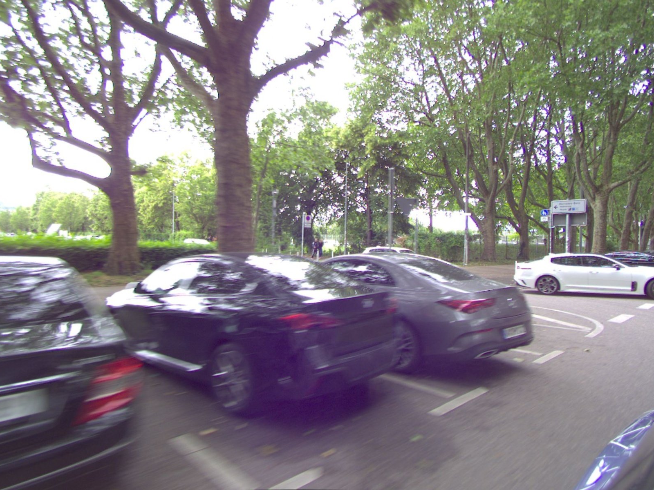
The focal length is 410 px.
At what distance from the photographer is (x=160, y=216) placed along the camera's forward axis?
193ft

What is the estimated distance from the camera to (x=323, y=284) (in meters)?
3.92

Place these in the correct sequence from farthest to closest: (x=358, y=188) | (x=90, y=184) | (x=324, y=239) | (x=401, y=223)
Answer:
(x=324, y=239) → (x=358, y=188) → (x=401, y=223) → (x=90, y=184)

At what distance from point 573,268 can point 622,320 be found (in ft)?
19.2

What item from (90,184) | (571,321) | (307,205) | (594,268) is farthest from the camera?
(307,205)

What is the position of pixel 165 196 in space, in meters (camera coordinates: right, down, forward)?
(-25.23, -7.35, 61.72)

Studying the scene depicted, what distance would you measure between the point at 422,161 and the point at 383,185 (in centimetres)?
554

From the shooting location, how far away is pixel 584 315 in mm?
9283

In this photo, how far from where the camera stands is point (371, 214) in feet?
124

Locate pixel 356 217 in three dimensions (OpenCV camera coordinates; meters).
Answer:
(2.74, -2.49, 38.29)

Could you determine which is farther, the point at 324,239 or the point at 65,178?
the point at 324,239

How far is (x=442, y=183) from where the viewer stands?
120 feet

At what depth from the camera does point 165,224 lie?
61.4 metres

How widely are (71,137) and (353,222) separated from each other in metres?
30.2

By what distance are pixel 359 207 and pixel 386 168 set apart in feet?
16.0

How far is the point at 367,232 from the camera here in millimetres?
34872

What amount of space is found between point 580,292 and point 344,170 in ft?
90.7

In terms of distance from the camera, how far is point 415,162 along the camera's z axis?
40.0m

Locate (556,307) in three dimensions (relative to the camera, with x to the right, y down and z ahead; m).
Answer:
(5.63, 1.49, 10.49)

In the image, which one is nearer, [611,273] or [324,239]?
[611,273]

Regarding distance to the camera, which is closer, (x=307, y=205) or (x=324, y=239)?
(x=324, y=239)

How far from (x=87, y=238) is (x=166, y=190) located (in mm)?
47473

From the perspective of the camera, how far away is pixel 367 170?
29.8m
